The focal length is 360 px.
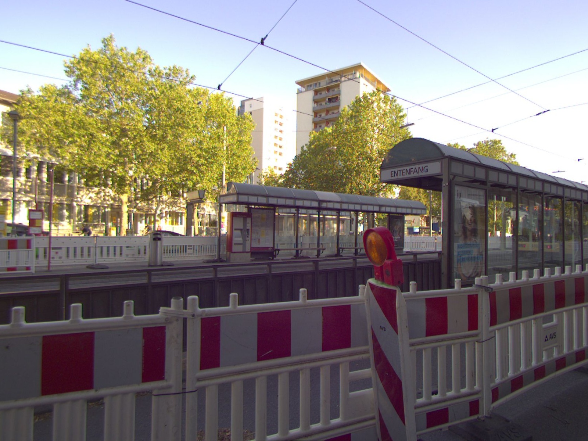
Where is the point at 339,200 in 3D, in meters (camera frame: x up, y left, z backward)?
(0.87, -2.11, -16.55)

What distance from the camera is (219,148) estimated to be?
35.4 metres

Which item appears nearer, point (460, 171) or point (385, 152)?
point (460, 171)

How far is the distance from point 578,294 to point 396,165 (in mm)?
4282

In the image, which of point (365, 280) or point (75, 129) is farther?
point (75, 129)

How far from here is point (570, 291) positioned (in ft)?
11.6

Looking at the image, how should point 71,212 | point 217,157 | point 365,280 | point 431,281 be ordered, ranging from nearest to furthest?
point 365,280 < point 431,281 < point 217,157 < point 71,212

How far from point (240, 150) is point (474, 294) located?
3578cm

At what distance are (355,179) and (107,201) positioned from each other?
29253 millimetres

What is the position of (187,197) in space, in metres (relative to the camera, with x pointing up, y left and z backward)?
(1.19, 5.83, -20.06)

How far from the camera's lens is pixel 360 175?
44705 mm

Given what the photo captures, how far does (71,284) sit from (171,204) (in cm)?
4134

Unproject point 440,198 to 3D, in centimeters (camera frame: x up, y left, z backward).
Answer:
(39, -269, -658)

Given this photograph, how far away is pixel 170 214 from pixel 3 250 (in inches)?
1637

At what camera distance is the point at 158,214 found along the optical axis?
49.8 metres

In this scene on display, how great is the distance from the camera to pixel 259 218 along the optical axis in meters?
15.8

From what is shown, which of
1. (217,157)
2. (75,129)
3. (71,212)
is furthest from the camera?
(71,212)

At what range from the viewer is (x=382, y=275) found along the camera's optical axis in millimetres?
5592

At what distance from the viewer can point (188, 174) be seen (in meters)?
33.3

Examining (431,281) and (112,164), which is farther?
(112,164)

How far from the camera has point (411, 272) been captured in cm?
602

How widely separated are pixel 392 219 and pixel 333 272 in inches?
391

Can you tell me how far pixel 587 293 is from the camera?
374 centimetres
